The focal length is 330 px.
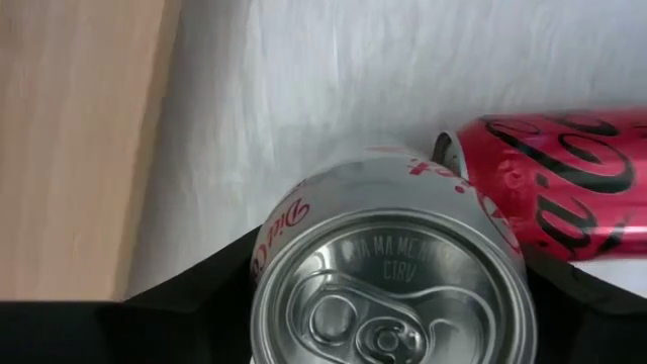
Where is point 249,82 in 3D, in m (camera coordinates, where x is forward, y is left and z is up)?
(0.178, 0.042, 0.056)

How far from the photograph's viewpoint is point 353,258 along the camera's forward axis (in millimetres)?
65

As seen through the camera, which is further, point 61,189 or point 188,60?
point 188,60

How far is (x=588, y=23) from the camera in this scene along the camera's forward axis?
15.8 cm

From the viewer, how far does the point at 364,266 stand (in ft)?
0.212

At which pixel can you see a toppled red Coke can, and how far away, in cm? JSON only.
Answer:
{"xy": [566, 182], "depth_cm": 11.4}

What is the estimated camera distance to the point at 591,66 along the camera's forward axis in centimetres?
16.2

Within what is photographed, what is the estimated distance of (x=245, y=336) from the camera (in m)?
0.082

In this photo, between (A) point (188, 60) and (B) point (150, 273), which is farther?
(B) point (150, 273)

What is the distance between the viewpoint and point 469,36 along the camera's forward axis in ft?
0.537

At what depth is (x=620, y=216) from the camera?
0.369ft

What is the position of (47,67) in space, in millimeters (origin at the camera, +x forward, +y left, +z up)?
(139, 120, 51)

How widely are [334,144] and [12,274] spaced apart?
0.178 m

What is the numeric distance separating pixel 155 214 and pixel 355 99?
0.139m

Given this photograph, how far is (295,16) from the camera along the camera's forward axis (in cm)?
16.8

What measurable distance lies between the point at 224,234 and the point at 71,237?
0.247 feet

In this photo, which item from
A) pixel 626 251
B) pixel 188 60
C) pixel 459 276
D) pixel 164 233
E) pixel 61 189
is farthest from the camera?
pixel 164 233

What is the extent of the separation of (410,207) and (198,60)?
0.160 m
